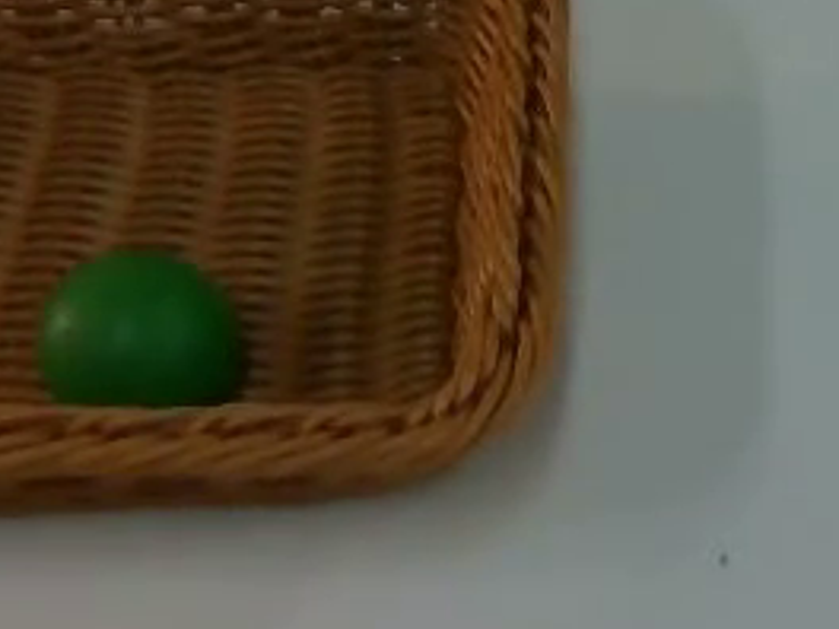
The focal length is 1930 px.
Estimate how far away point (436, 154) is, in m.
0.510
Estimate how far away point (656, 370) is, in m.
0.479
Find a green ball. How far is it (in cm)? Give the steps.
Position in the image: (138, 325)
Edge pixels: (42, 328), (236, 328)
Apparent size = 236 - 42 = 194 px
Physical size ~ 4.1 cm
Depth = focal length * physical size / apparent size = 1930 * 4.1 / 194 = 40.8 cm
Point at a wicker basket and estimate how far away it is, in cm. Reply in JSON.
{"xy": [278, 68], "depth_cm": 53.2}
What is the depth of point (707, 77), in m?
0.545
